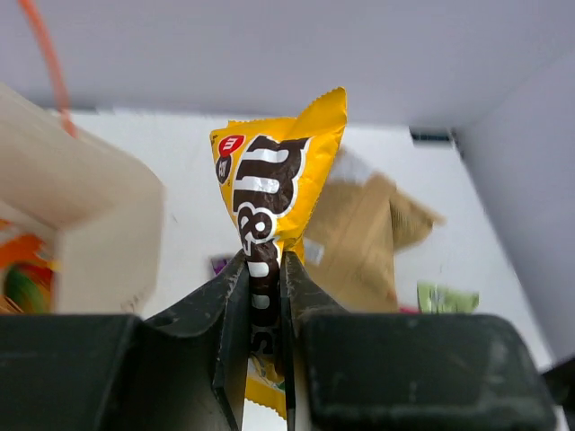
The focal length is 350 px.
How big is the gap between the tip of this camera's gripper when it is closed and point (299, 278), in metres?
0.043

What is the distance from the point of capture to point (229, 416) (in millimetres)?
85

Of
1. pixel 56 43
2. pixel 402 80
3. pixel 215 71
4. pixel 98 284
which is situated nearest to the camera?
pixel 98 284

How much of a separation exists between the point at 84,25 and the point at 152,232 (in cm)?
29.4

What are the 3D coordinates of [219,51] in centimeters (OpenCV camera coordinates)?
(-8.0, -21.8, 45.8)

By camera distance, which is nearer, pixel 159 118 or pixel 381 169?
pixel 159 118

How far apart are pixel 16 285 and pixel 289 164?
327mm

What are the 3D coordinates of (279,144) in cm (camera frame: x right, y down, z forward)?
(0.0, -2.7, 12.6)

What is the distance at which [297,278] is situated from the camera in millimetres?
108

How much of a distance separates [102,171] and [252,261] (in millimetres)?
143

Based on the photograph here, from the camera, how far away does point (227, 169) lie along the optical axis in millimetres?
129

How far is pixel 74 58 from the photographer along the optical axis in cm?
42.4

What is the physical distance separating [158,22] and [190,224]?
24.5 cm

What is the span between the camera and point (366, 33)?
47.7 cm

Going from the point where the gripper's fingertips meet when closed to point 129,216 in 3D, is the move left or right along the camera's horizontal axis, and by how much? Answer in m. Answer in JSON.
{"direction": "left", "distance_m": 0.080}

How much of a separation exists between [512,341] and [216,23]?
0.466 meters

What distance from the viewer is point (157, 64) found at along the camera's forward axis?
0.457m

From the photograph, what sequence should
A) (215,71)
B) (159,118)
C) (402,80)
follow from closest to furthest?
(215,71), (159,118), (402,80)

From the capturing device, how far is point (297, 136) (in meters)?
0.126

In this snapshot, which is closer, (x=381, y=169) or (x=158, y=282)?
(x=158, y=282)

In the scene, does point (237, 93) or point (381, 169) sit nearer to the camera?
point (237, 93)

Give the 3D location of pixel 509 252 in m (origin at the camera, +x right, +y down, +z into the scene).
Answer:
(0.448, 0.066, 0.683)

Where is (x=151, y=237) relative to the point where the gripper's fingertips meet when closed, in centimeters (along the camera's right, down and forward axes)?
(-8.7, -0.3, 10.2)

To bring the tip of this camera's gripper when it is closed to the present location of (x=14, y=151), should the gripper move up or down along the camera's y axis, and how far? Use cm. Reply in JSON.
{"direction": "up", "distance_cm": 6.5}

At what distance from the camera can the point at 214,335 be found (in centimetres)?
6.7

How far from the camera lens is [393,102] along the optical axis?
0.639m

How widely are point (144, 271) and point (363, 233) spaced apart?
258mm
